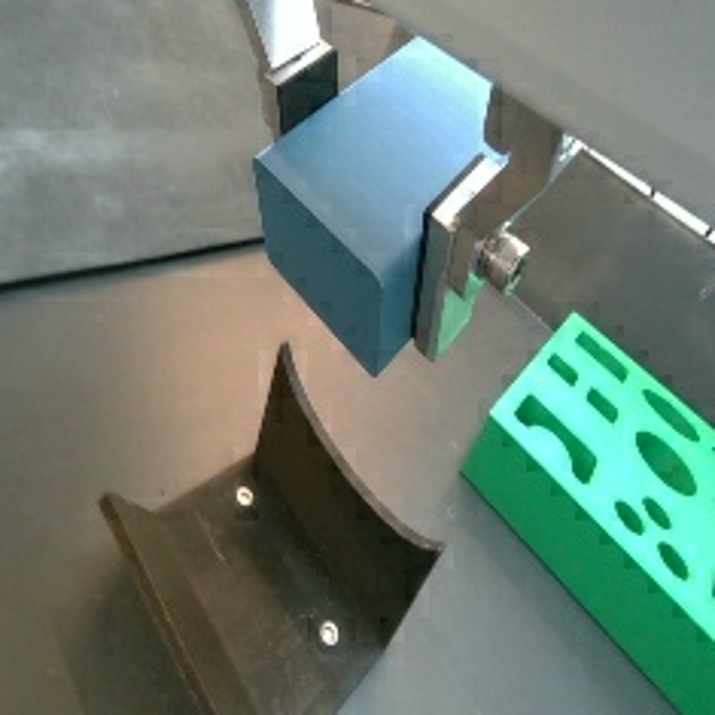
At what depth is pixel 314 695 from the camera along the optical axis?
231 mm

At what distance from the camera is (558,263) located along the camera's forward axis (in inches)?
22.79

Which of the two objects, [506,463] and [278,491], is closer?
[278,491]

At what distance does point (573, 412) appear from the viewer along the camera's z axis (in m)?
0.389

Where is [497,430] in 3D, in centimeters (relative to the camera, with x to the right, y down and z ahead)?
(10.2, 4.0, 34.7)

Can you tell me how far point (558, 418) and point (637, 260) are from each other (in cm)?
25.3

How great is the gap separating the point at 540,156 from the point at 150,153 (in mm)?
375

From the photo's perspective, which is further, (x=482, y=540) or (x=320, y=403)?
(x=320, y=403)

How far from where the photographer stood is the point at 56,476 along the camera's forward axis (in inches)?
10.03

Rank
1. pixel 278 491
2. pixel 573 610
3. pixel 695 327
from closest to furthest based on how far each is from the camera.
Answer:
pixel 278 491
pixel 573 610
pixel 695 327

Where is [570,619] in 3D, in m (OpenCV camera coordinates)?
(0.145, 0.134, 0.326)

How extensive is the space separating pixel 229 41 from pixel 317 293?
0.409m

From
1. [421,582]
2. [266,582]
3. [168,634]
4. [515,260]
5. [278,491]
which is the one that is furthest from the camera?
[278,491]

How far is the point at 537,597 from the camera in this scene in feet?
1.070

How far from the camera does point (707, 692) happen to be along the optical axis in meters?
0.298

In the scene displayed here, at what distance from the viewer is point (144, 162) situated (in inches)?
15.16

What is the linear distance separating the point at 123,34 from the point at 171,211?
0.114 meters

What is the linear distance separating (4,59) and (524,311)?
0.539 m

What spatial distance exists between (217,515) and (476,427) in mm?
237

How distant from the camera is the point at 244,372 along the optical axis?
355 millimetres

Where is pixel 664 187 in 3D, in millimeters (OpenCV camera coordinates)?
(41, -17, 64)

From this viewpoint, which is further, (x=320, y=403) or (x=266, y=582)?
(x=320, y=403)

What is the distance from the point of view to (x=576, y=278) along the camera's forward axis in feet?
1.865
